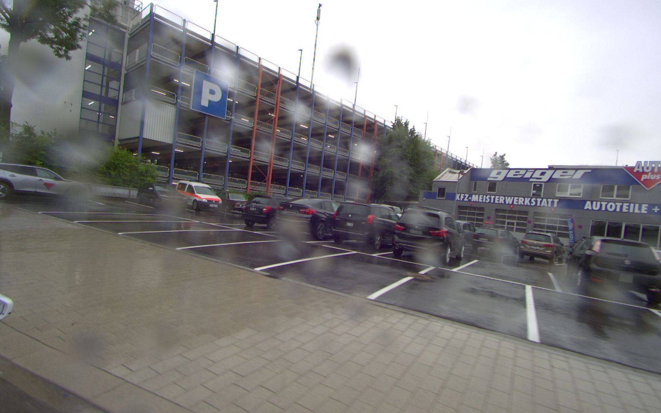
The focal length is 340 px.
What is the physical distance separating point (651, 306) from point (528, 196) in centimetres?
3288

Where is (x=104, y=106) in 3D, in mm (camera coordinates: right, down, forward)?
(-20747, -9561, 30926)

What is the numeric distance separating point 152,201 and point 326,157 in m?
27.6

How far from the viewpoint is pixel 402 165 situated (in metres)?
47.8

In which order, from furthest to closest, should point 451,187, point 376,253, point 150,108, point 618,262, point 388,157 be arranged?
point 388,157 → point 451,187 → point 150,108 → point 376,253 → point 618,262

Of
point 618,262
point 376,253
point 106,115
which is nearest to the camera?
point 618,262

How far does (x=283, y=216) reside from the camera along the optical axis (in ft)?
43.2

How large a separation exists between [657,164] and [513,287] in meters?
38.1

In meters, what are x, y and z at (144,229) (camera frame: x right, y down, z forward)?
(-5.82, 0.42, 10.54)

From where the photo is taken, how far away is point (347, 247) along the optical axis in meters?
12.0

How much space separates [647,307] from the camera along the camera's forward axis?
792 cm

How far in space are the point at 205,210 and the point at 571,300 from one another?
71.0 ft

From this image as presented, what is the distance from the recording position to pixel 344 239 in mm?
12602

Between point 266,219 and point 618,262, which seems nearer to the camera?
point 618,262

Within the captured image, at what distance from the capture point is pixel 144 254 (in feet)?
23.3

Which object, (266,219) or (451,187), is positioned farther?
(451,187)

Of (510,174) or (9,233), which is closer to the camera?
(9,233)

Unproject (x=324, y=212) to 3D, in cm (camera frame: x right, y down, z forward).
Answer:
(-30, -13, 1325)

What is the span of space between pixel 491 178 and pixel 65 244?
45780mm

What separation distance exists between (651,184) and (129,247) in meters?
44.7

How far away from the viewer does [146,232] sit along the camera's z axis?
9.94 metres

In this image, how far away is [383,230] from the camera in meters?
11.0

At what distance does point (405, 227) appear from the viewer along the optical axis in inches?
424
